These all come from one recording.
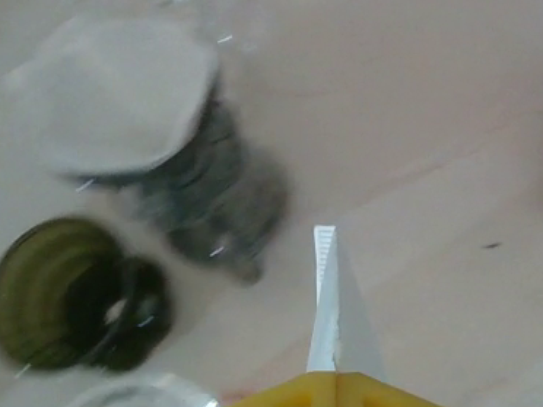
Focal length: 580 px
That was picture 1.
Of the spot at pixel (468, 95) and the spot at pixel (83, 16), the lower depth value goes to the spot at pixel (468, 95).
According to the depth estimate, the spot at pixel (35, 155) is 54.5 centimeters from the camera.
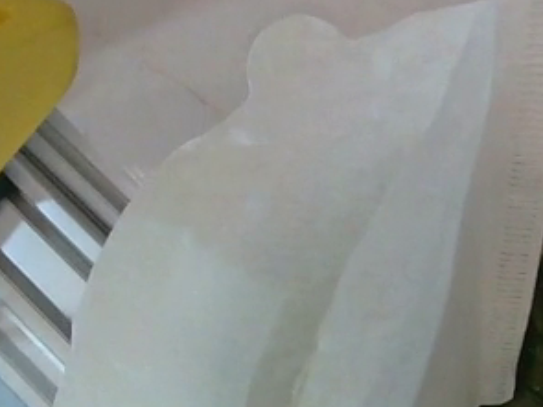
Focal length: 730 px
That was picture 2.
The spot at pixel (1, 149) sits 9.5 centimeters from the camera.
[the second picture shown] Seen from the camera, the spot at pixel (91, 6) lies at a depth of 35.5 centimeters.
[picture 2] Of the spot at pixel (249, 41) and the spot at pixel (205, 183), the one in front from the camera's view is the spot at pixel (205, 183).
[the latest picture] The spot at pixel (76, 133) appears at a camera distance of 36.0 centimeters.
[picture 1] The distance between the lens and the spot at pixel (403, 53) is 48.7 centimeters.
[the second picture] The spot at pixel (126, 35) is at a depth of 35.0 centimeters.
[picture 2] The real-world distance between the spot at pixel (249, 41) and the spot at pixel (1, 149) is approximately 25.0 centimeters.
